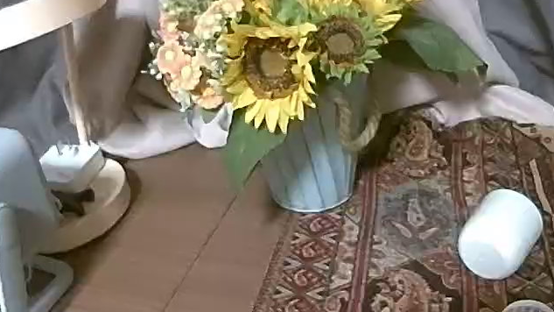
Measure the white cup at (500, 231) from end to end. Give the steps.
Actual size ≈ 8.6 cm
Opposite edges: (474, 273), (525, 195)
Apparent size = √((525 − 474)² + (273 − 195)²) = 93 px
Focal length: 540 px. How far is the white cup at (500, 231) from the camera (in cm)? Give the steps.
Distance = focal length × actual size / apparent size = 540 × 8.6 / 93 = 49.9 cm
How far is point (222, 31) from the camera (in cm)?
43.4
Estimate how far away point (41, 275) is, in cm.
52.3
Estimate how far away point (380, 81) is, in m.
0.65
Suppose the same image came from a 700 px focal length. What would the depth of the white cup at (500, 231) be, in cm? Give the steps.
Distance = focal length × actual size / apparent size = 700 × 8.6 / 93 = 64.7 cm
